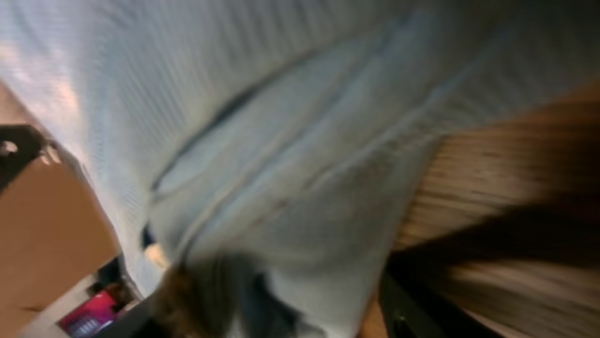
Input: Measure how far the grey garment seen at (250, 116) sits above or below the gripper's centerline in the wrist view. Answer in centimeters. No need to be exact.
Output: Up: 5 centimeters.
Input: please estimate depth for the grey garment seen at (250, 116)
Answer in centimeters. No need to be exact.
Output: 8 centimeters.
Input: Would you say the grey garment seen at (250, 116) is left or right of the gripper?
Output: Left.
